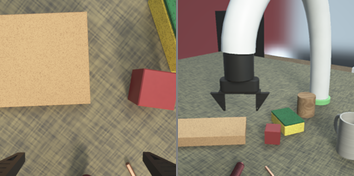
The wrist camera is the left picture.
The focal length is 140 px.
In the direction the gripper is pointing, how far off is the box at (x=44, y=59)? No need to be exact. 84 mm
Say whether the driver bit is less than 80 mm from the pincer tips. No
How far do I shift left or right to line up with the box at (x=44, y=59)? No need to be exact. Left by 47 mm
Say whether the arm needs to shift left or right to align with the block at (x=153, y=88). Right
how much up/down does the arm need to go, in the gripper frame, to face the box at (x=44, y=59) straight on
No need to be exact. Up by 70 mm
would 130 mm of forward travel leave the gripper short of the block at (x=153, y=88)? No
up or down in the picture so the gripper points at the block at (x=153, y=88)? Up
